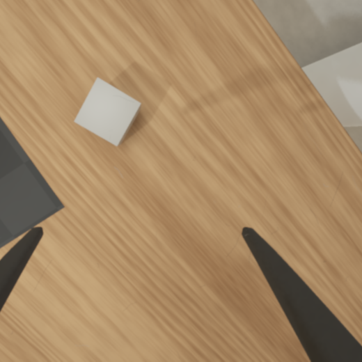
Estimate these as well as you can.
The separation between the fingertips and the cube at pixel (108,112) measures 3.7 in.
